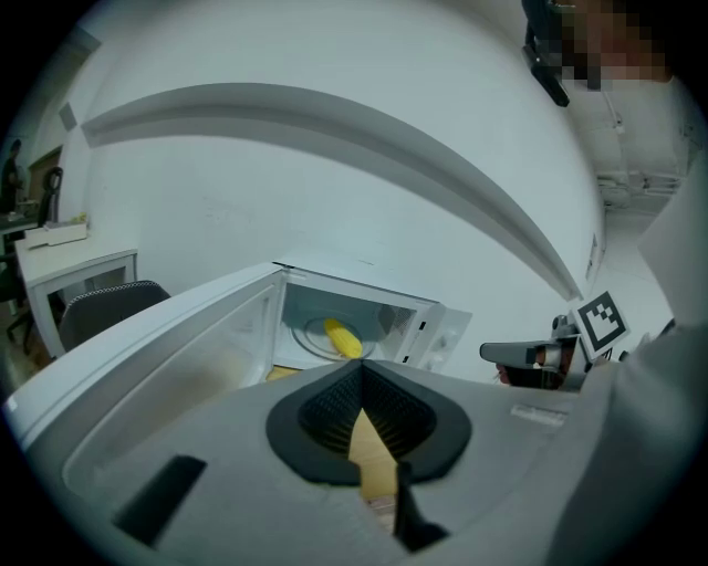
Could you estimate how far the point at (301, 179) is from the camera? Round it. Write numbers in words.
fifty-seven centimetres
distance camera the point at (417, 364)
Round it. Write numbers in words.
thirty-seven centimetres
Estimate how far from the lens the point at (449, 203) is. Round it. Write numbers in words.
sixty-eight centimetres
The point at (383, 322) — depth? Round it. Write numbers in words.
fifty-one centimetres
